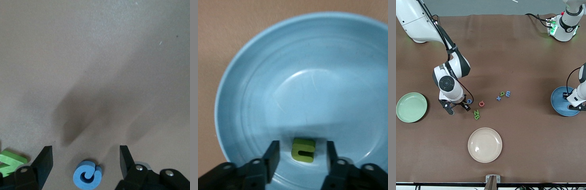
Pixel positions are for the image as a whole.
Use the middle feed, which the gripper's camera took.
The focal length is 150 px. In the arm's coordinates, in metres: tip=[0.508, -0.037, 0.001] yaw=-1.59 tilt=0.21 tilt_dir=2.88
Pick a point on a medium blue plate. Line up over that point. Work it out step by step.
Medium blue plate: at (342, 59)
Spot straight below the gripper: (302, 154)
Gap right in the image ≈ 0.039 m
Gap up in the image ≈ 0.099 m
Image right, in the arm's axes = (cos(yaw), sin(yaw)) = (cos(-1.59), sin(-1.59)) = (-0.019, -1.000)
Image up, in the arm's axes = (-sin(yaw), cos(yaw)) = (1.000, -0.019)
Move = gap right * image right + gap up * image up = 0.039 * (-0.019, -1.000) + 0.099 * (1.000, -0.019) = (0.098, -0.041) m
New position = tip + move = (0.508, -0.037) + (0.098, -0.041) = (0.606, -0.078) m
Length of the move = sqrt(0.098^2 + (-0.041)^2) = 0.106 m
Lined up to begin with (within 0.02 m)? 0.106 >= 0.02, so no
